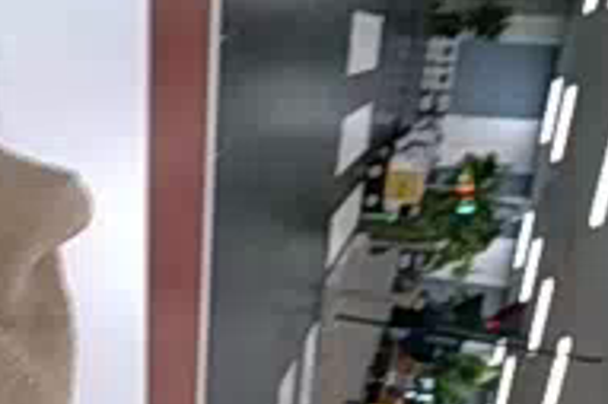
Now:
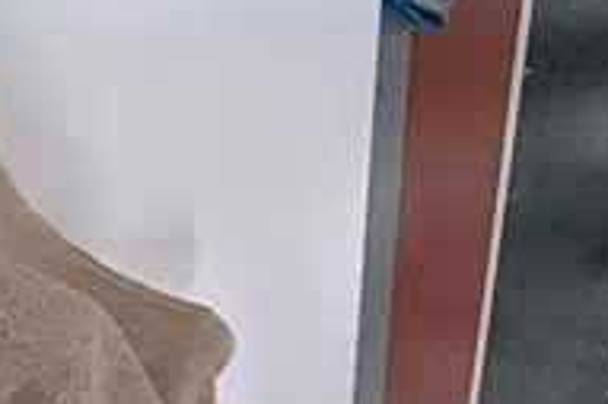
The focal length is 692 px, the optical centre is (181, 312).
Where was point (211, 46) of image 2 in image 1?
out of view
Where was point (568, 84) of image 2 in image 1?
[253, 53]
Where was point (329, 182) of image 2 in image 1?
[114, 69]
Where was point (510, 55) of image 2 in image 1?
[206, 21]
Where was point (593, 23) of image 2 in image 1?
out of view
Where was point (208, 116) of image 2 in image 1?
out of view
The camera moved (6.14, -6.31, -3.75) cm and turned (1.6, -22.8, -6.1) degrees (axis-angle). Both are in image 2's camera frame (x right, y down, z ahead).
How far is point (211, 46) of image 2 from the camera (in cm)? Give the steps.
Match in image 1: out of view, so can't triangulate
Estimated depth ≈ 43.1 cm
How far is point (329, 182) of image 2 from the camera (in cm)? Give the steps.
Match in image 1: (114, 69)
Lens distortion: small
With the camera's turn undone = (114, 69) rotated by (-1.6, 22.8, 6.1) degrees = (422, 88)
Disparity in y = 88 − 182 = -94 px
Pixels from centre = 88 − 312 = -224 px
Depth = (focal length × move down − pixels from centre × move ahead) / disparity = (692 × (-6.31) − (-224) × (-3.75)) / (-94) = (-4366.52 − 840) / (-94) = -5206.52 / (-94) = 55.4 cm
